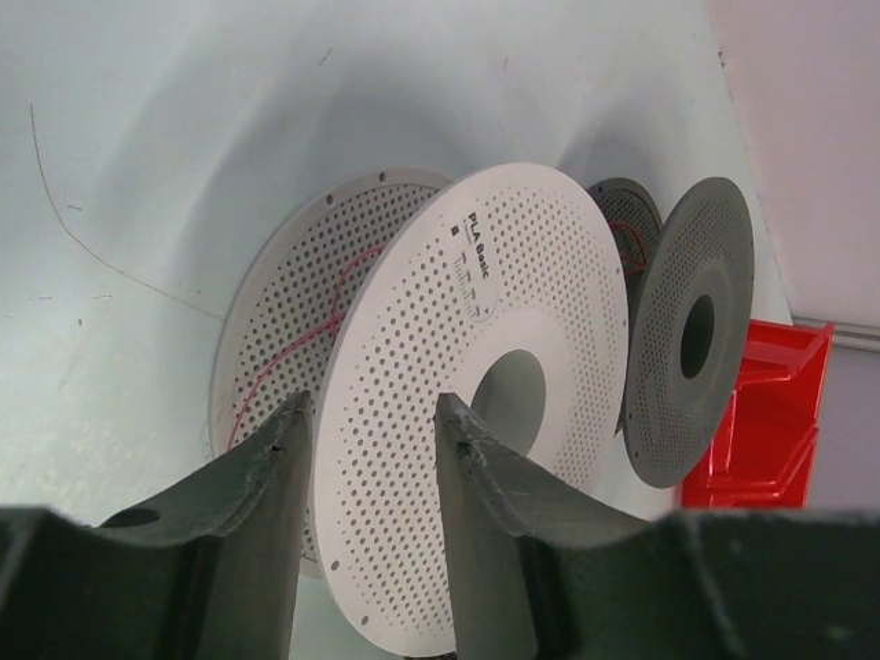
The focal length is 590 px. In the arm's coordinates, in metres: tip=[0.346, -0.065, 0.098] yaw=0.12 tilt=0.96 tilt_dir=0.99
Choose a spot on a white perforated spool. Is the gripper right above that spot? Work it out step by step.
White perforated spool: pixel (426, 333)
Going straight down, the gripper lands at: (207, 347)
Error right in the image ≈ 0.046 m
Error up in the image ≈ 0.009 m
Image right, in the arm's axes = (cos(yaw), sin(yaw)) = (cos(0.12), sin(0.12)) = (0.993, 0.120)
Image up, in the arm's axes = (-sin(yaw), cos(yaw)) = (-0.120, 0.993)
Move = error right × image right + error up × image up = 0.046 × (0.993, 0.120) + 0.009 × (-0.120, 0.993) = (0.045, 0.014) m
Target = tip + move = (0.346, -0.065) + (0.045, 0.014) = (0.391, -0.051) m
Length of the move = √(0.045² + 0.014²) = 0.047 m
Lined up (within 0.02 m)? 0.047 ≥ 0.02, so no
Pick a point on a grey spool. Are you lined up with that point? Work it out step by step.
Grey spool: pixel (686, 312)
Going straight down, the gripper lands at: (207, 347)
Error right in the image ≈ 0.276 m
Error up in the image ≈ -0.011 m, ignoring height (the point only appears above the landing spot because of the viewpoint)
Image right, in the arm's axes = (cos(yaw), sin(yaw)) = (cos(0.12), sin(0.12)) = (0.993, 0.120)
Image up, in the arm's axes = (-sin(yaw), cos(yaw)) = (-0.120, 0.993)
Move = error right × image right + error up × image up = 0.276 × (0.993, 0.120) + (-0.011) × (-0.120, 0.993) = (0.275, 0.022) m
Target = tip + move = (0.346, -0.065) + (0.275, 0.022) = (0.621, -0.043) m
Length of the move = √(0.275² + 0.022²) = 0.276 m
Lined up (within 0.02 m)? 0.276 ≥ 0.02, so no
